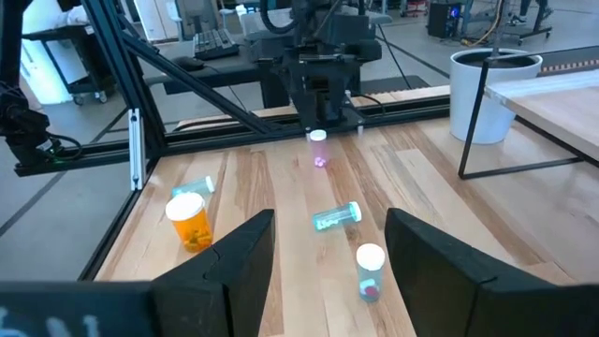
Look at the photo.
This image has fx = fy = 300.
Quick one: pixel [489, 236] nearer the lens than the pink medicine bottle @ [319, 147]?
yes
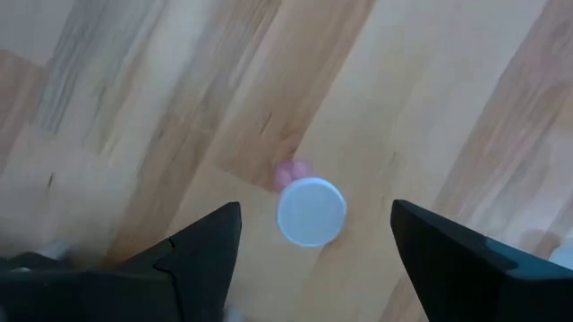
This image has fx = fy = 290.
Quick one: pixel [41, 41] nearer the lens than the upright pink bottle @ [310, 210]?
no
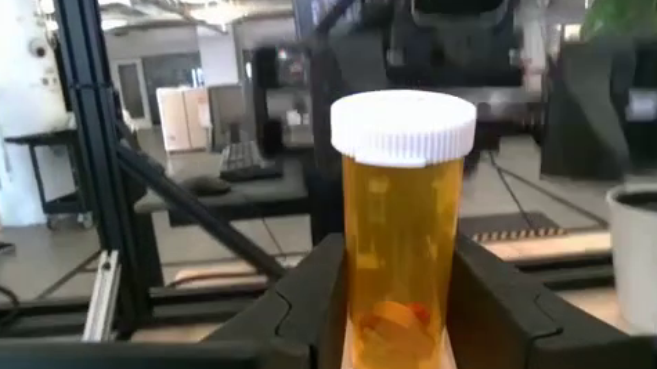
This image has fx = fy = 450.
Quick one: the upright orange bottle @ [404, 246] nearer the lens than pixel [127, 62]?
yes
